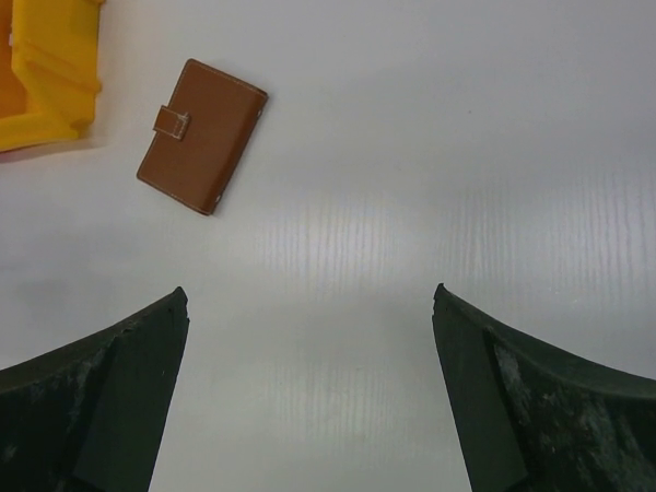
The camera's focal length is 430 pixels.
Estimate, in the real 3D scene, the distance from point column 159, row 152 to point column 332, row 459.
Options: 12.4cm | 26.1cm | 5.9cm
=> 26.1cm
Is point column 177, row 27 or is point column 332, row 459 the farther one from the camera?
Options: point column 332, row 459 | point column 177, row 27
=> point column 177, row 27
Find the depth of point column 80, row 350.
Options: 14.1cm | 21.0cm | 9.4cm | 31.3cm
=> 9.4cm
